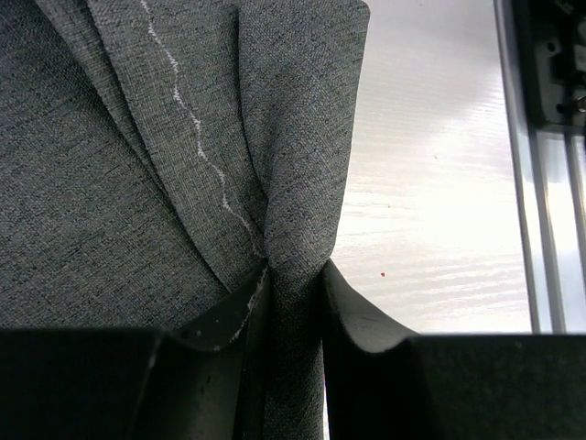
From this vantage point, how far off is the spot at (377, 164)? Round it. Answer: Around 18 centimetres
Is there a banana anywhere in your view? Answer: No, there is no banana in view.
dist the spot @ (137, 165) to the spot at (241, 267)? Round it. Answer: Around 6 centimetres
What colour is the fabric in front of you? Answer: The fabric is dark grey.
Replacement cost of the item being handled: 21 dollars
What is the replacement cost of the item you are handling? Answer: 21 dollars
Compute the depth of the spot at (268, 182) in camera coordinates. Round it. Answer: Around 15 centimetres
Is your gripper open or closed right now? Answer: My gripper is closed, pinching a fold of the fabric.
